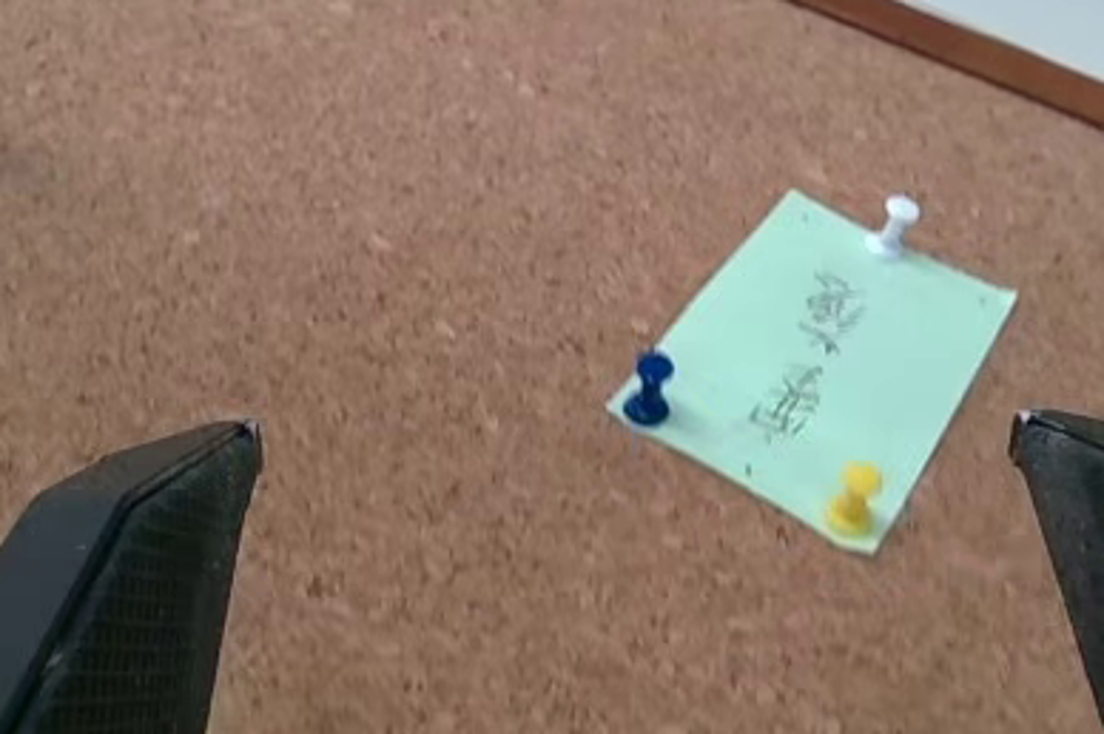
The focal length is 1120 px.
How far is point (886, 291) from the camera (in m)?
0.22
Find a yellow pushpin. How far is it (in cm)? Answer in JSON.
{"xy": [846, 510], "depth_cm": 17.8}
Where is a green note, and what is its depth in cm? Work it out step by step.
Position in the image: (820, 354)
Edge pixels: (700, 293), (944, 428)
Span in the image = √((944 − 700)² + (428 − 293)²) = 279 px
Physical span ≈ 5.0 cm
Depth = focal length × physical span ÷ span in the image = 1120 × 5.0 ÷ 279 = 20.1 cm
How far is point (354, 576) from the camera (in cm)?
16.7
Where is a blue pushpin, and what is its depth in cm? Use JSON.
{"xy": [644, 408], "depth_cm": 19.1}
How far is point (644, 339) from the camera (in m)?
0.20
